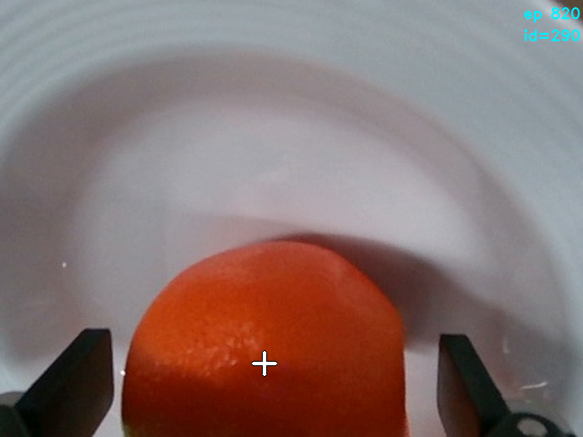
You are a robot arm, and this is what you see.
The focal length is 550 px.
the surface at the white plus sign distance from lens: 115 millimeters
